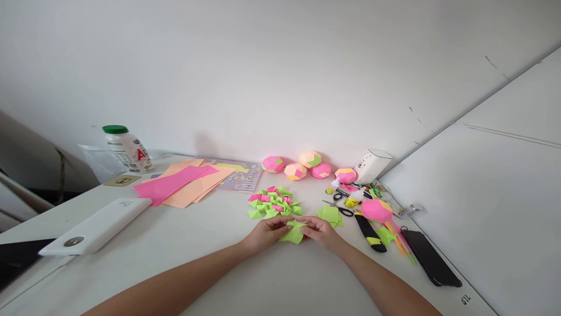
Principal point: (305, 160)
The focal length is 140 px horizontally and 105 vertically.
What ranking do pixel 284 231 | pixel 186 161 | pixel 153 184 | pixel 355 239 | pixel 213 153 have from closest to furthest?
pixel 284 231
pixel 355 239
pixel 153 184
pixel 186 161
pixel 213 153

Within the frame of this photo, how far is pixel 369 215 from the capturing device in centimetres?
43.5

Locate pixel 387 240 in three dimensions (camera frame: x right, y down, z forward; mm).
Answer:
(241, 313, 411)

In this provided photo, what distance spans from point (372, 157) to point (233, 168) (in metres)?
0.571

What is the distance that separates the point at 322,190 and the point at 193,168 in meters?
0.505

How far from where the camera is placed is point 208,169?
1.793ft

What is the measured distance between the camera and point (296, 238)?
346 mm

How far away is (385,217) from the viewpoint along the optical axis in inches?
16.64

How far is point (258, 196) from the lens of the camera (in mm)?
461

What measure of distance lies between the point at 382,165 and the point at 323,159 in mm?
243

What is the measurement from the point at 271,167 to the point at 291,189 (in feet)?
0.460

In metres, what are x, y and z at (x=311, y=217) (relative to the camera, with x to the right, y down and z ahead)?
(0.018, 0.203, 0.369)

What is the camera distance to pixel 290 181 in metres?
0.581

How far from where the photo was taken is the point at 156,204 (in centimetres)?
38.5

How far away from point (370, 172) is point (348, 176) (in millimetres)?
95

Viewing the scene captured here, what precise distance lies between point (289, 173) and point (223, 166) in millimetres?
280

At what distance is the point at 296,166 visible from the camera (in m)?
0.547

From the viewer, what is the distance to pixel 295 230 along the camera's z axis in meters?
0.349

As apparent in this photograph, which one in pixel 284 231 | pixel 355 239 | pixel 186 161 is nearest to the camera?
pixel 284 231

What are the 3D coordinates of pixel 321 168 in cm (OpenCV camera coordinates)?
(7.1, 4.7, 59.1)

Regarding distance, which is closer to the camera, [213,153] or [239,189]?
[239,189]

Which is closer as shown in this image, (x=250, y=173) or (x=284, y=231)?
(x=284, y=231)

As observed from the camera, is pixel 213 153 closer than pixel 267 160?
No
